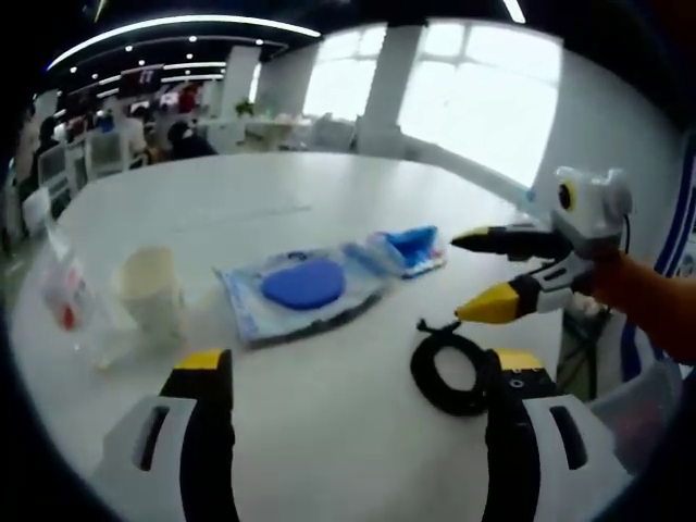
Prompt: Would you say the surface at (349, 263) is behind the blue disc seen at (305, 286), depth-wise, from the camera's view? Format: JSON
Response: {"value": true}

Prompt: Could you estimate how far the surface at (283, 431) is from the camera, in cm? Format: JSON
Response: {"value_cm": 14}

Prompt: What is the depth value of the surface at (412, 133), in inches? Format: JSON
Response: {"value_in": 97}

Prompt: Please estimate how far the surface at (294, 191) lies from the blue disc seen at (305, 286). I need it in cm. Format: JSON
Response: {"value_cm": 36}

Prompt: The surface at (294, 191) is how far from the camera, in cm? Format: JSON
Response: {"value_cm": 55}

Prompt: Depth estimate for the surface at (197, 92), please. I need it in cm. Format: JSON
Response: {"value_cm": 317}

